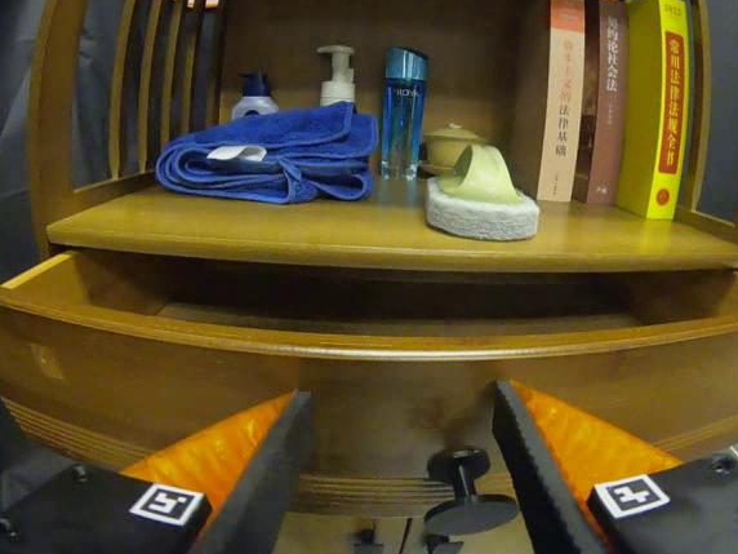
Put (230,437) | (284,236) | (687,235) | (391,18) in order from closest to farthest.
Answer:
1. (230,437)
2. (284,236)
3. (687,235)
4. (391,18)

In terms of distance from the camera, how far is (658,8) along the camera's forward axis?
28.4 cm

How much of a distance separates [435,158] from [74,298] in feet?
1.514

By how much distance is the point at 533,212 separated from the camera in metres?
0.278

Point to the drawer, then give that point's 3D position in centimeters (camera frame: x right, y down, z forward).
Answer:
[383, 366], at (0.5, 3.9, 15.8)

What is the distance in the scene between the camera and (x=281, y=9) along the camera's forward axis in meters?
0.497

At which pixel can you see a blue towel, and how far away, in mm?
[274, 153], 359 mm

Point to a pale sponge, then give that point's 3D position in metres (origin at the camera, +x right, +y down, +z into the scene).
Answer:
(481,198), at (0.077, -0.061, 0.276)

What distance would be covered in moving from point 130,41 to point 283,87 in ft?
0.948

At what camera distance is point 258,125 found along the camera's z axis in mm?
381

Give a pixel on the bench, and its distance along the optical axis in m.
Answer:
(396, 235), 0.281 m

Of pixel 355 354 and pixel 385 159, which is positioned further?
pixel 385 159

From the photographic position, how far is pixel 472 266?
256 millimetres

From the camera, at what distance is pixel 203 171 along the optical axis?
36.1cm

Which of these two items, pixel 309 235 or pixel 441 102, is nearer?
pixel 309 235

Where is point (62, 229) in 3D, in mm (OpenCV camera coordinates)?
(-233, -32, 257)

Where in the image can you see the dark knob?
[466, 486]

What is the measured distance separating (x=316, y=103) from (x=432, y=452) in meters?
0.555

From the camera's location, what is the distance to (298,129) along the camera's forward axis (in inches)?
14.82

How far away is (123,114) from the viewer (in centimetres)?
32.7

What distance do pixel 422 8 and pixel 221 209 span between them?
0.474m

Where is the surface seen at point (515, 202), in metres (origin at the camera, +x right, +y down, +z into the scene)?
(0.102, -0.058, 0.277)
